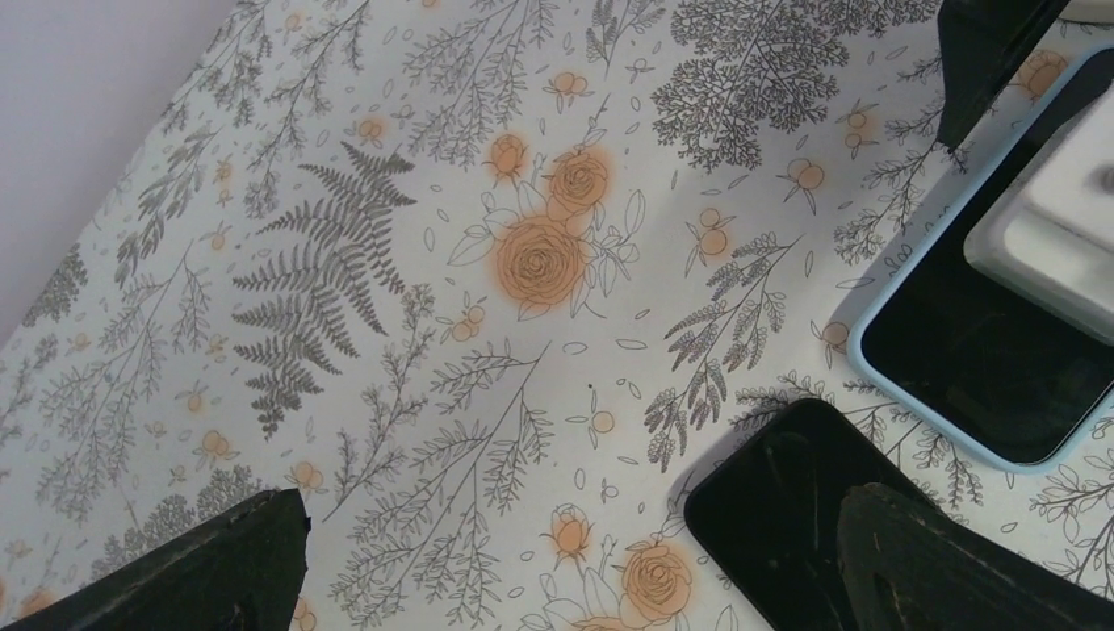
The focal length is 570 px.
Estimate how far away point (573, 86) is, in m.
0.272
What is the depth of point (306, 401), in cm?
28.0
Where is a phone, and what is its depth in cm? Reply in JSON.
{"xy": [763, 505], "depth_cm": 21.0}
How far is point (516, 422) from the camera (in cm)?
25.0
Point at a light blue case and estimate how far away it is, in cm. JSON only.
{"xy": [891, 388], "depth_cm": 20.6}
